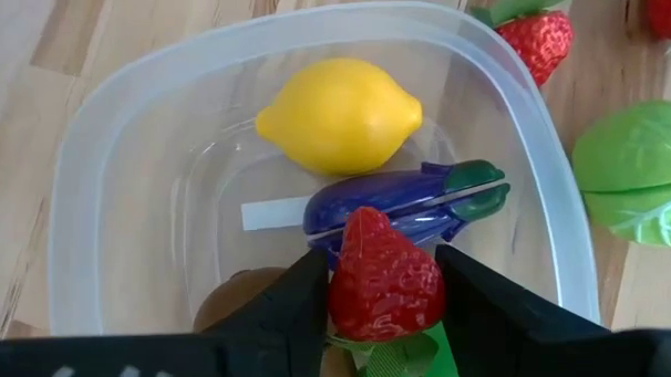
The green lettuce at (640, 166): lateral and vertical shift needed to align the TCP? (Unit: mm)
81 millimeters to the right, then 26 millimeters up.
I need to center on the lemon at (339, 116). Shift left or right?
Left.
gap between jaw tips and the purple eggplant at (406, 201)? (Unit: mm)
22 millimeters.
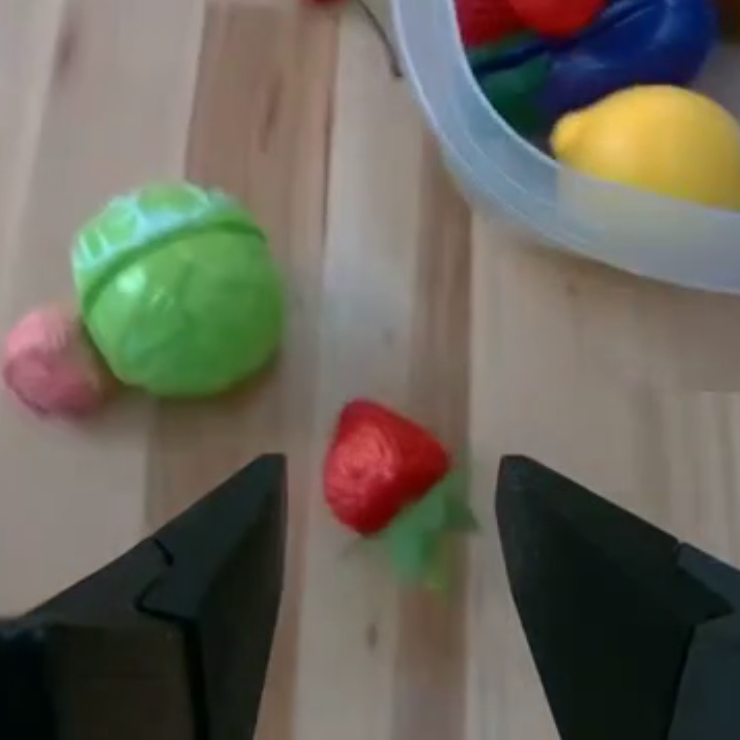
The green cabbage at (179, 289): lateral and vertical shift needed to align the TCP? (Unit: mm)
46 millimeters to the left, then 23 millimeters up.
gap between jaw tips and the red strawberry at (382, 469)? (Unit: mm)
42 millimeters.
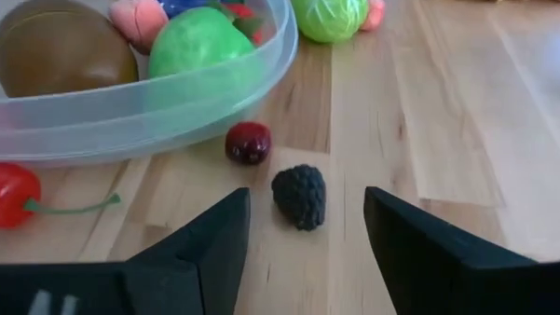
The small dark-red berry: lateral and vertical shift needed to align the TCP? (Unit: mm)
26 millimeters to the left, then 9 millimeters up.
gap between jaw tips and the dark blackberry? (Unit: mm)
15 millimeters.
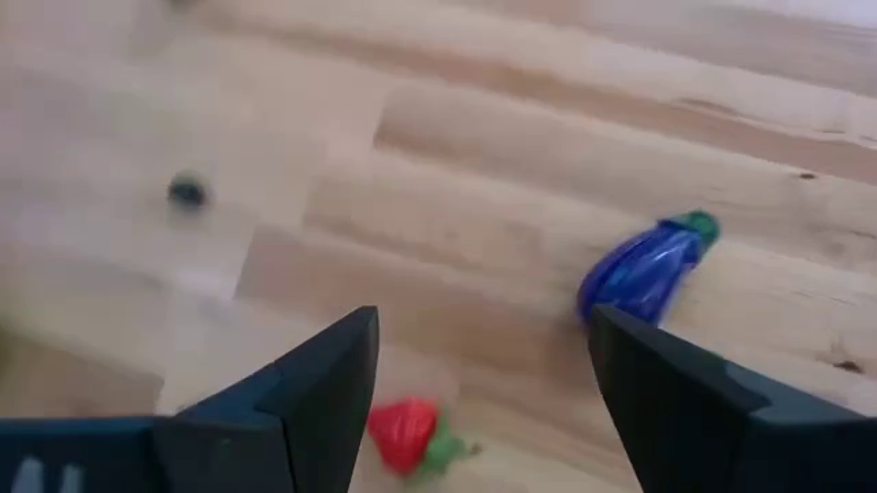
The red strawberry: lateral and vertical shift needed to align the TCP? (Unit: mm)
26 millimeters to the left, then 78 millimeters down.
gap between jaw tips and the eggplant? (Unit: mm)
103 millimeters.
